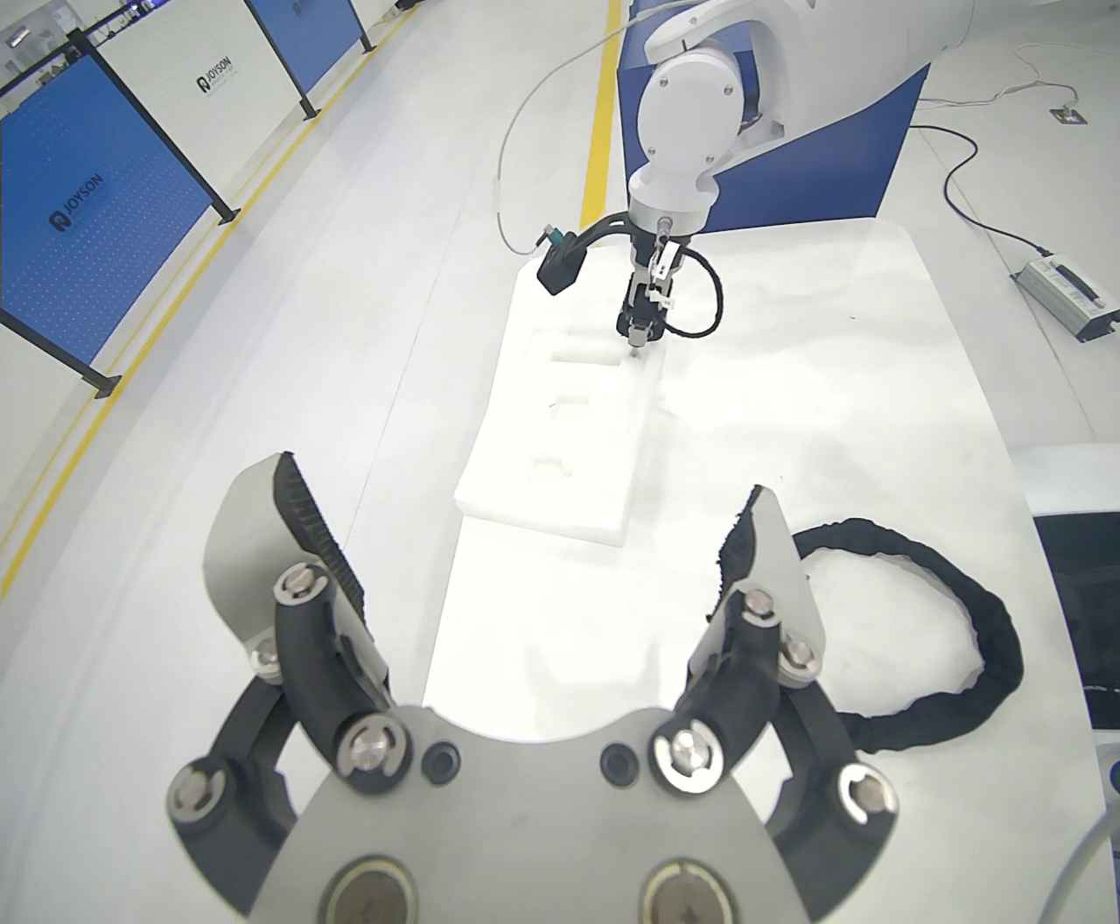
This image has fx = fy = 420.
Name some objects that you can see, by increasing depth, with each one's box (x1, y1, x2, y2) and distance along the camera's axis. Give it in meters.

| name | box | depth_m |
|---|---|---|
| black fabric ring | [794, 518, 1024, 753] | 0.309 |
| white foam block | [455, 251, 664, 546] | 0.503 |
| blue partition panel | [618, 10, 928, 232] | 0.602 |
| white partition panel | [101, 0, 298, 196] | 2.574 |
| blue partition panel | [250, 0, 360, 93] | 3.332 |

